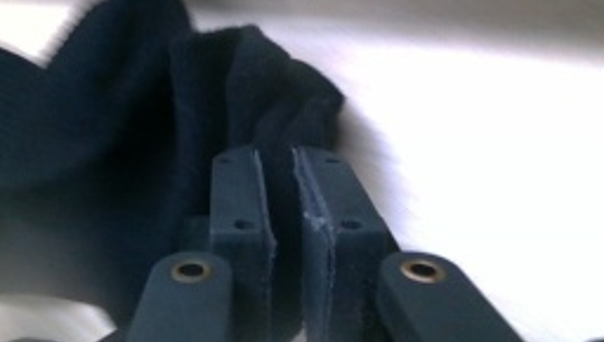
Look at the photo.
The distance from the spot at pixel 468,142 to the sock at 86,168 is 4.3 inches.
The depth of the sock at 86,168 is 6.0 inches.
Relative to the camera, the spot at pixel 336,156 sits at a depth of 4.1 inches.
Relative to the camera, the spot at pixel 100,196 sits at a depth of 6.0 inches.
